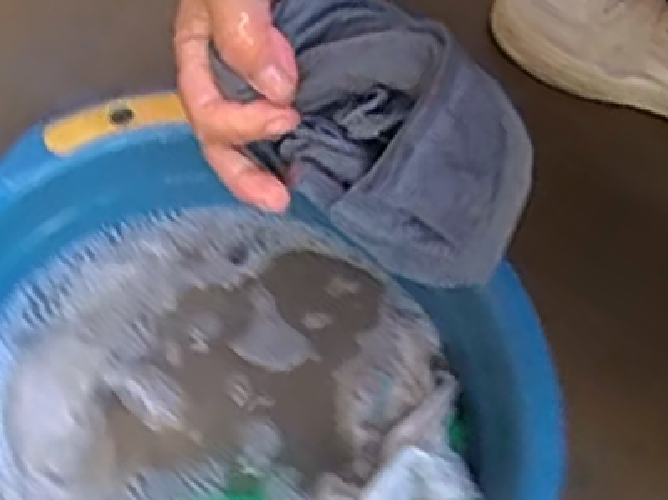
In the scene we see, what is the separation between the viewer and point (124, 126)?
0.56m

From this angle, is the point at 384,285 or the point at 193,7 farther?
the point at 384,285

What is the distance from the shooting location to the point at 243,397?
1.893 feet

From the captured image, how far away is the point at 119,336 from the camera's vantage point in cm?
58.4

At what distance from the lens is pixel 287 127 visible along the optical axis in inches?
15.34

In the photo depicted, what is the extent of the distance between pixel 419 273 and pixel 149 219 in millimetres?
258

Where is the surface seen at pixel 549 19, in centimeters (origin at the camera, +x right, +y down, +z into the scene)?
(15.0, -16.0, 70.9)

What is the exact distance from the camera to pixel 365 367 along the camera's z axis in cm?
58.5

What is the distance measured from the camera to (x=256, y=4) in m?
0.38

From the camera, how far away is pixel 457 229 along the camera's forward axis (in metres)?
0.36

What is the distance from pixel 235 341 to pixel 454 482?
5.81 inches

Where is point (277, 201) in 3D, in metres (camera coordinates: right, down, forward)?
(-0.022, -0.019, 0.407)

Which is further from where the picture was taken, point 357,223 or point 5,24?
point 5,24

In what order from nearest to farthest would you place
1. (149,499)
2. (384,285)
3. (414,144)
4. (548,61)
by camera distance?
(414,144) < (149,499) < (384,285) < (548,61)

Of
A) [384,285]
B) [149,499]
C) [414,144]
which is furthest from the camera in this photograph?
[384,285]

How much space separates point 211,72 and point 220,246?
218mm

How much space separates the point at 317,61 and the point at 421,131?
0.06 metres

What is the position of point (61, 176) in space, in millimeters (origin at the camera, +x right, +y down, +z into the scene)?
(-148, -40, 563)

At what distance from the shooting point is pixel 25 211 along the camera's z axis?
0.56 metres

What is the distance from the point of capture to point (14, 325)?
1.906 ft

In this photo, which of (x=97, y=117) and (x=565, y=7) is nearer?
(x=97, y=117)

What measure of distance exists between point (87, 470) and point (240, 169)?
0.742ft

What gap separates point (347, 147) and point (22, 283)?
0.27 metres
